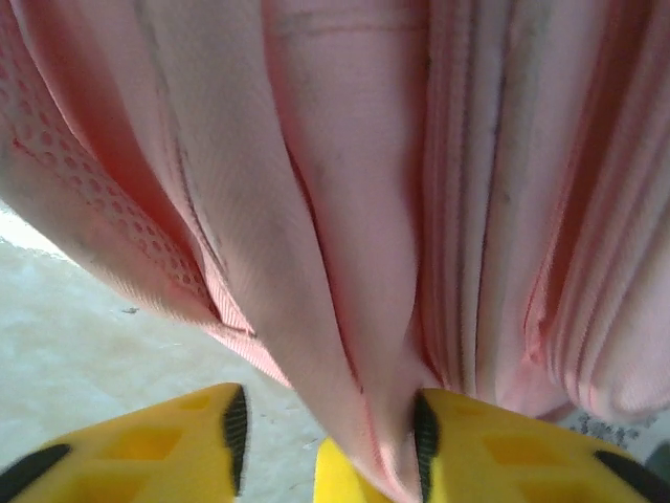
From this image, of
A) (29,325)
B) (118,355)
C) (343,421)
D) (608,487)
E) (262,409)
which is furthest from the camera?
(262,409)

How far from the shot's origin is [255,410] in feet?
0.92

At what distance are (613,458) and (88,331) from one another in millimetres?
195

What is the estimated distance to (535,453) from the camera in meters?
0.07

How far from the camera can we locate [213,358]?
0.763 ft

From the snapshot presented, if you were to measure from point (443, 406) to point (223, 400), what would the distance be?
0.141 ft

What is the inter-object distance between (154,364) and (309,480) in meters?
0.24

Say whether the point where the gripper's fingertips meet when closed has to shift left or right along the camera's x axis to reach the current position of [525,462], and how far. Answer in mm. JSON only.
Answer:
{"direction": "right", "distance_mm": 33}

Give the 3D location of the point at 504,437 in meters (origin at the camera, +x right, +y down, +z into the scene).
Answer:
(0.031, 0.032, 0.071)

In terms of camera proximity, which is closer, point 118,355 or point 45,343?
point 45,343

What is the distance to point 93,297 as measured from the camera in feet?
0.58

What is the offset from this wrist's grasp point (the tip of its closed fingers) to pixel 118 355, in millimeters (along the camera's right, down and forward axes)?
(-103, 15, 106)

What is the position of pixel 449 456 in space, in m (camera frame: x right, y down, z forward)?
(0.020, 0.033, 0.068)

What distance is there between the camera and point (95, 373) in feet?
0.65

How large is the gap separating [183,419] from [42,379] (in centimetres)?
15.6

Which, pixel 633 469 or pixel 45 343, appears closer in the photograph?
pixel 633 469

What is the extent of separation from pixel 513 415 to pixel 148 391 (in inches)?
7.96

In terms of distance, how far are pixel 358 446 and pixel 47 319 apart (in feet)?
0.49

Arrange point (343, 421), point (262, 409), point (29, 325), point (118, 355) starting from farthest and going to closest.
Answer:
1. point (262, 409)
2. point (118, 355)
3. point (29, 325)
4. point (343, 421)

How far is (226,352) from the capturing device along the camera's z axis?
0.771 feet

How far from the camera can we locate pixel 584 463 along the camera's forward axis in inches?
2.36

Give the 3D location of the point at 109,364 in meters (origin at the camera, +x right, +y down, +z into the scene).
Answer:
(-0.107, 0.053, 0.200)

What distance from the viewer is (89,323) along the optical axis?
0.18 metres

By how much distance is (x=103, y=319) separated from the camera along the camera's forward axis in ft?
0.61

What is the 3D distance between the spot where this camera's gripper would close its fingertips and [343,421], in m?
0.008

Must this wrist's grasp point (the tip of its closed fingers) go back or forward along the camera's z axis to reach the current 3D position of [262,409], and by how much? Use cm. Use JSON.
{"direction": "forward", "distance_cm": 18.9}

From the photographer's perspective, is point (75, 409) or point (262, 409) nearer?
point (75, 409)
